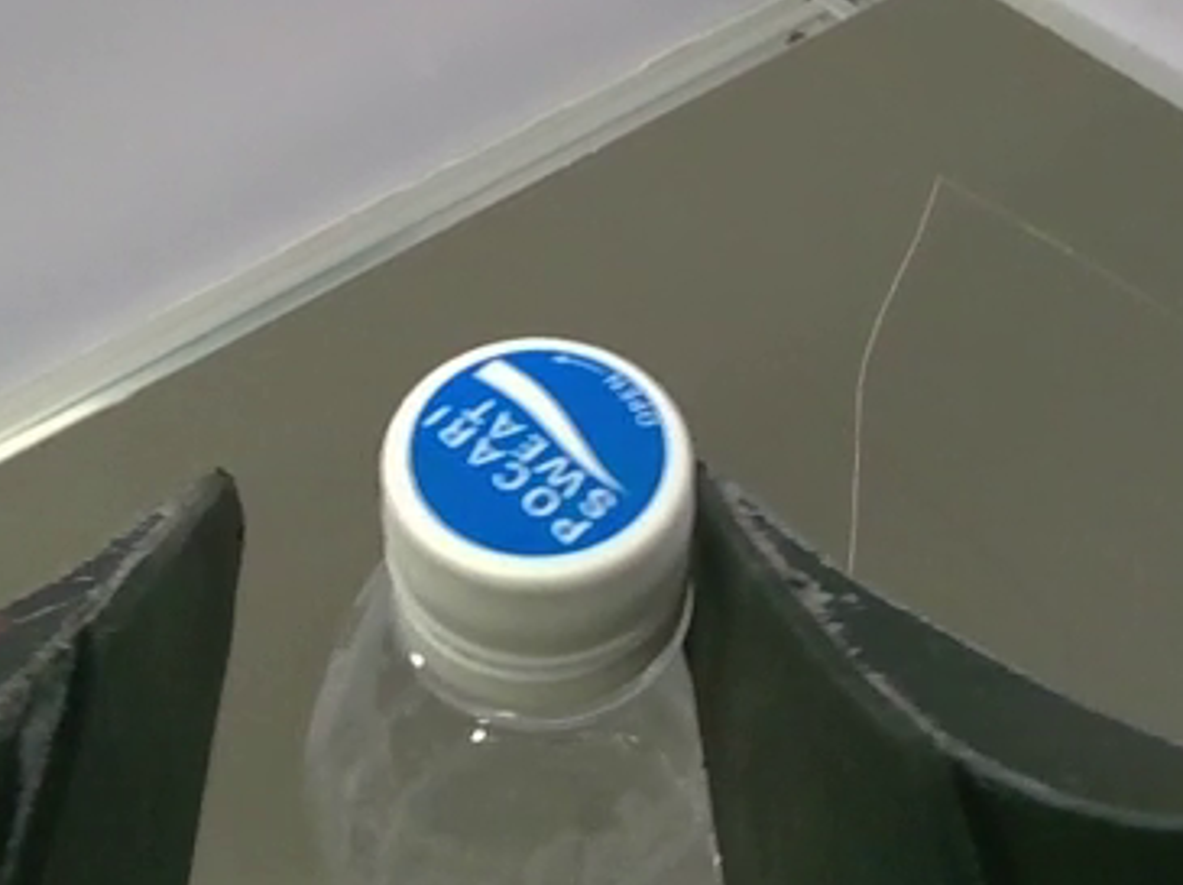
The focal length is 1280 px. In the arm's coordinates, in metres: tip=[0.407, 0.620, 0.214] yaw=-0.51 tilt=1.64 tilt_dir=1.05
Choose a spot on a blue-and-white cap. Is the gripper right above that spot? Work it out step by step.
Blue-and-white cap: at (539, 458)
Where the gripper would land: (460, 503)
Gap right in the image ≈ 0.011 m
Gap up in the image ≈ -0.009 m (measured in the arm's xy plane; from this camera angle, the point appears above the landing spot)
Image right, in the arm's axes = (cos(yaw), sin(yaw)) = (cos(-0.51), sin(-0.51)) = (0.873, -0.488)
Image up, in the arm's axes = (-sin(yaw), cos(yaw)) = (0.488, 0.873)
Move = gap right × image right + gap up × image up = 0.011 × (0.873, -0.488) + (-0.009) × (0.488, 0.873) = (0.005, -0.013) m
New position = tip + move = (0.407, 0.620) + (0.005, -0.013) = (0.412, 0.607) m
Length of the move = √(0.005² + (-0.013)²) = 0.014 m
Lined up (within 0.02 m)? 0.014 < 0.02, so yes
